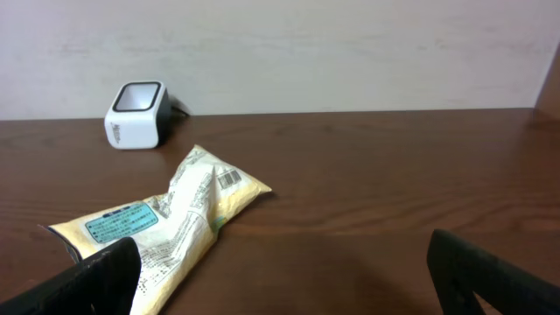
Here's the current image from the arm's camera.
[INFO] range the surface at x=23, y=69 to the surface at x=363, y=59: 68.4cm.
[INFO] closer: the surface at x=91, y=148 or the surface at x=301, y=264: The surface at x=301, y=264.
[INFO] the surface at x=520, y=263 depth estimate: 27.3cm.
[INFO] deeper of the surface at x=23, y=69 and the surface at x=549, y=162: The surface at x=23, y=69.
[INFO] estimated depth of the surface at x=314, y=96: 59.5cm.
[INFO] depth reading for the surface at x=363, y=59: 55.6cm.
